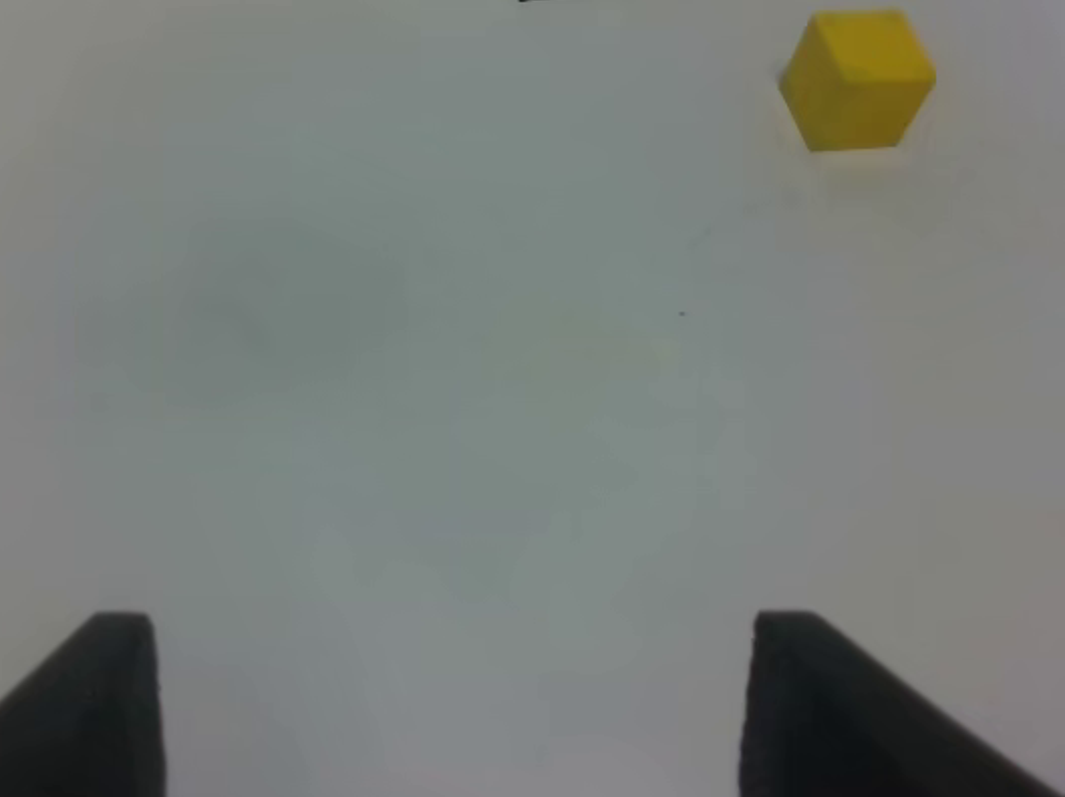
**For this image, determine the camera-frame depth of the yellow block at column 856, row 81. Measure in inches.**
The depth is 18.1in.

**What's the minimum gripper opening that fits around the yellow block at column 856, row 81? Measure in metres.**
Somewhere near 0.058m.

